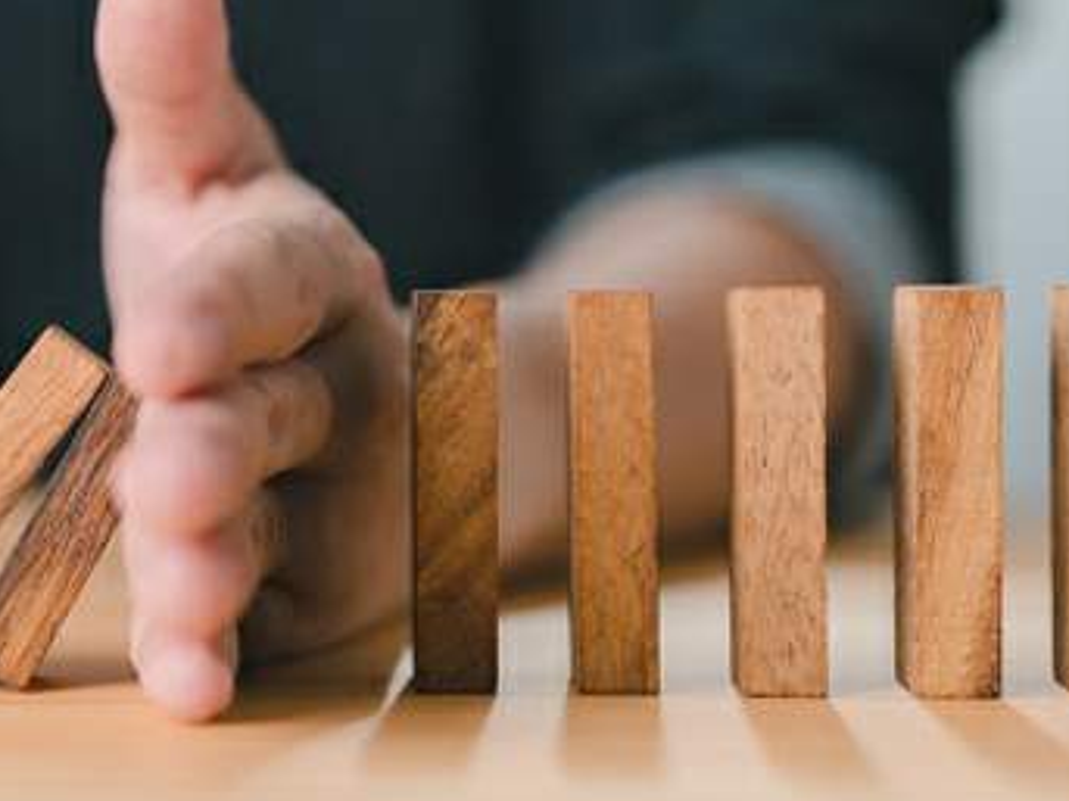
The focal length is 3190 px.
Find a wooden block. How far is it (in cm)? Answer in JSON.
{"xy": [949, 490], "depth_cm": 58.6}
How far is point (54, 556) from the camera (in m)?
0.60
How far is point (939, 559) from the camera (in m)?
0.59
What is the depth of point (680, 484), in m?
0.82
